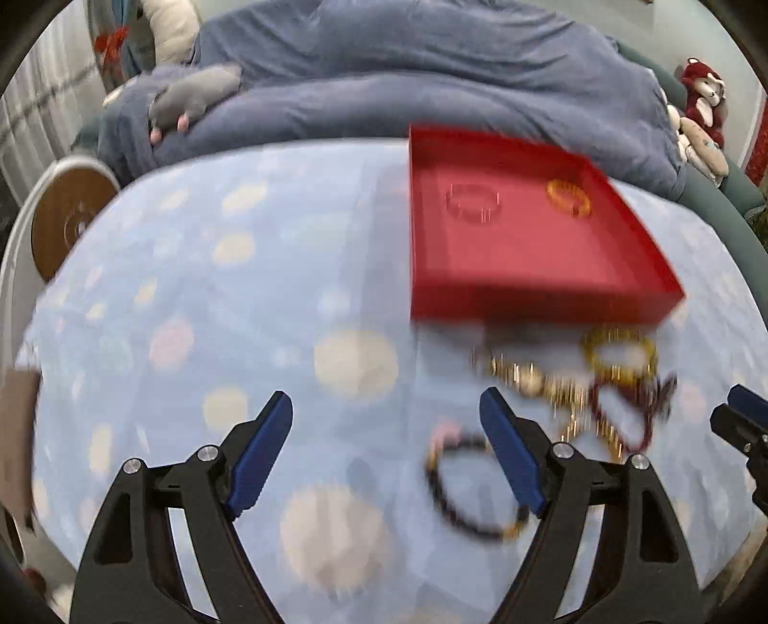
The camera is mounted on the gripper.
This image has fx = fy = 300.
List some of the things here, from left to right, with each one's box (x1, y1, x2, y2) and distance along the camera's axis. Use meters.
red box: [410, 127, 684, 324], 0.246 m
gold bracelet: [470, 347, 623, 463], 0.169 m
gold bracelet: [546, 180, 591, 217], 0.301 m
gold bracelet: [581, 327, 658, 385], 0.164 m

